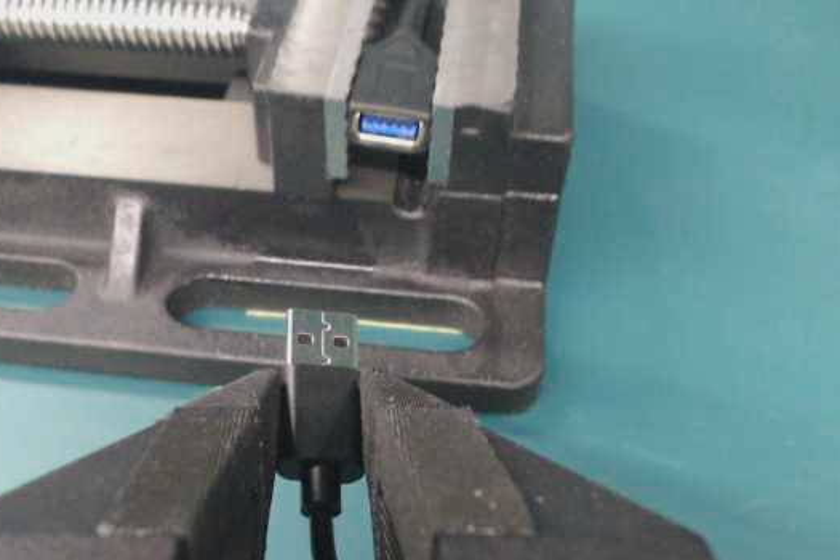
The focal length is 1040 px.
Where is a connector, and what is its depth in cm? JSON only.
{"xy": [392, 92], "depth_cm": 23.3}
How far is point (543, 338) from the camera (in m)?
0.252
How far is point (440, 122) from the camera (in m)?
0.229
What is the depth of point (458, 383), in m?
0.243
